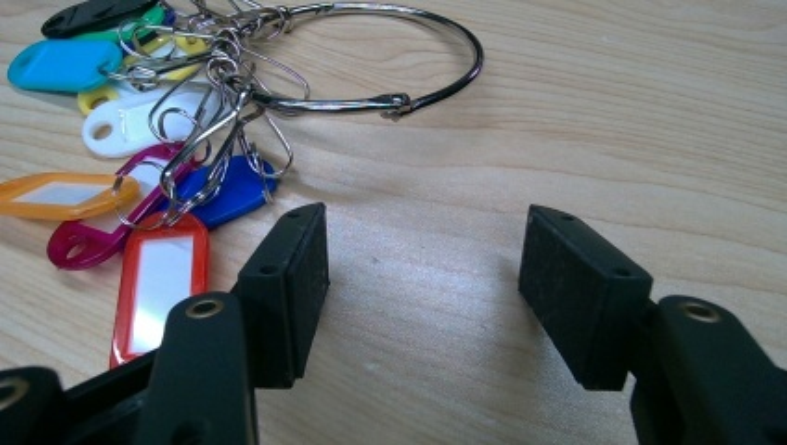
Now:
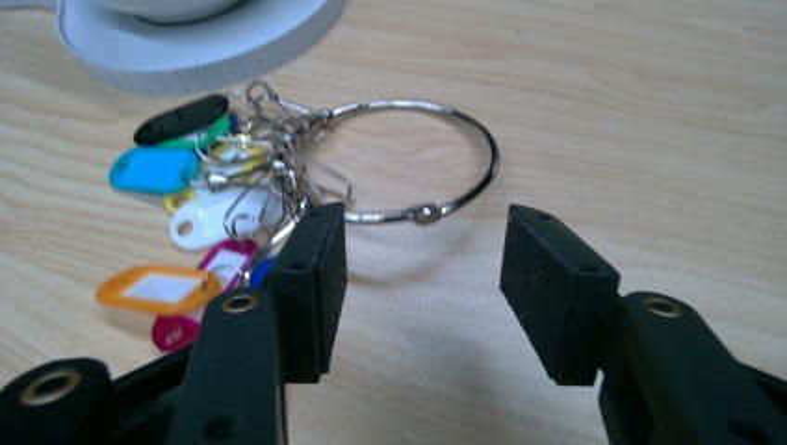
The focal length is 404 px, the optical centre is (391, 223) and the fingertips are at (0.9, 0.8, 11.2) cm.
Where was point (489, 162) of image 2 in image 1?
[471, 65]
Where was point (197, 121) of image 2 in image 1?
[122, 9]
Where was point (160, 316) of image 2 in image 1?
[58, 227]
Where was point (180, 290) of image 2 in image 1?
[86, 194]
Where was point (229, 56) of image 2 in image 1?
out of view
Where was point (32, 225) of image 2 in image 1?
out of view
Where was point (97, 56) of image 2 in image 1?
out of view
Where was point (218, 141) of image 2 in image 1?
[147, 33]
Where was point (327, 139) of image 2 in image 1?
[284, 43]
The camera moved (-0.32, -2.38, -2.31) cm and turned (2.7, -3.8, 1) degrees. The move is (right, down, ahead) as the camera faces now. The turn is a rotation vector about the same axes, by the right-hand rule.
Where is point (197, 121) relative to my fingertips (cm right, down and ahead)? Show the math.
Same point in image 1: (122, 9)
Lens distortion: small
With the camera's turn undone = (122, 9) rotated by (-2.7, 3.8, -1) degrees = (161, 45)
Shift in y = 45 - 121 = -76 px
Pixels from centre = 45 - 223 = -178 px
Depth = (focal length * move down - pixels from centre * move ahead) / shift = (404 * (-2.38) - (-178) * (-2.31)) / (-76) = (-961.52 - 411.18) / (-76) = -1372.7 / (-76) = 18.1 cm
Right of the camera = (x - centre x) * depth / focal length = (197 - 391) * 18.1 / 404 = -8.7 cm
Down from the camera = (y - centre y) * depth / focal length = (121 - 223) * 18.1 / 404 = -4.6 cm
Offset = (right, down, depth) - fingertips = (-8.7, -4.6, 18.1) - (0.9, 0.8, 11.2) = (-9.6, -5.4, 6.9) cm
Would the fingertips close on that exact spot? no
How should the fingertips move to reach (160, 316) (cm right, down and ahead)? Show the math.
Same point in image 1: (58, 227)
Lens distortion: small
With the camera's turn undone = (58, 227) rotated by (-2.7, 3.8, -1) degrees = (100, 251)
Shift in y = 251 - 316 = -65 px
Pixels from centre = 251 - 223 = 28 px
Depth = (focal length * move down - pixels from centre * move ahead) / shift = (404 * (-2.38) - 28 * (-2.31)) / (-65) = (-961.52 - (-64.68)) / (-65) = -896.84 / (-65) = 13.8 cm
Right of the camera = (x - centre x) * depth / focal length = (160 - 391) * 13.8 / 404 = -7.9 cm
Down from the camera = (y - centre y) * depth / focal length = (316 - 223) * 13.8 / 404 = 3.2 cm
Offset = (right, down, depth) - fingertips = (-7.9, 3.2, 13.8) - (0.9, 0.8, 11.2) = (-8.8, 2.4, 2.6) cm
Would the fingertips close on that exact spot? no
